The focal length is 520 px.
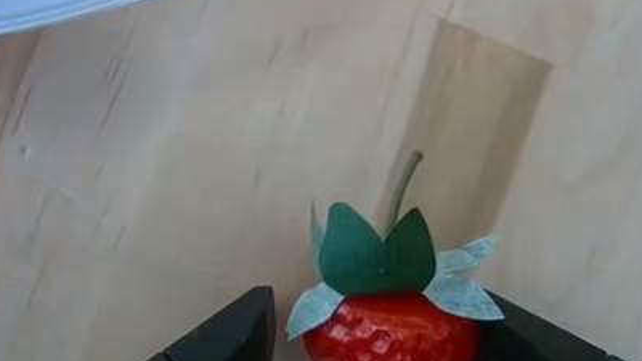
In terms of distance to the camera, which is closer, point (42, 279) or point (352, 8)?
point (42, 279)

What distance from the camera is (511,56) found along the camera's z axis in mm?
130

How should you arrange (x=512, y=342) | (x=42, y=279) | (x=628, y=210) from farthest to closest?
(x=628, y=210), (x=42, y=279), (x=512, y=342)

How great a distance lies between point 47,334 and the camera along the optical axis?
0.10 m

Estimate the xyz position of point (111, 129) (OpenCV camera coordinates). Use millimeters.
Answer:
(-45, -11, 114)

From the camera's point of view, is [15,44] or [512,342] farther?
[15,44]

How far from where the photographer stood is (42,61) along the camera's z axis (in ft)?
0.38

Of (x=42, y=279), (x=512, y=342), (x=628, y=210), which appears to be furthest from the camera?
(x=628, y=210)

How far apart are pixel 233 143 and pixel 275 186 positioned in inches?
0.52

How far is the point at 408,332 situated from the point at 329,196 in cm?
3.9

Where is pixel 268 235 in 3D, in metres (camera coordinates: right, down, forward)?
(-0.011, 0.012, 0.113)

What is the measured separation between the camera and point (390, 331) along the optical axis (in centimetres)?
8.9

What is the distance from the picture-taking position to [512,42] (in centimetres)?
13.1

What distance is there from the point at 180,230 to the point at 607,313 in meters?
0.10

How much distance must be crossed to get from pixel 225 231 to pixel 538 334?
65 mm

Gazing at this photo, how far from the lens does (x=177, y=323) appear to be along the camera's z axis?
10.7 cm

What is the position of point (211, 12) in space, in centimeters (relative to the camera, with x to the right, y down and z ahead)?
(-2.5, -3.8, 12.2)

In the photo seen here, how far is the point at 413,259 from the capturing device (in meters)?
0.10

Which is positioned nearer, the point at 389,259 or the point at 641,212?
the point at 389,259

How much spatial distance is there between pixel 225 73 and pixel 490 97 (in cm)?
6.3

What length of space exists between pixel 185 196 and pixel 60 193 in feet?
0.09

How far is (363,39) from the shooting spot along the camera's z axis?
12.6 centimetres

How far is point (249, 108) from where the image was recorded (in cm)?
11.9
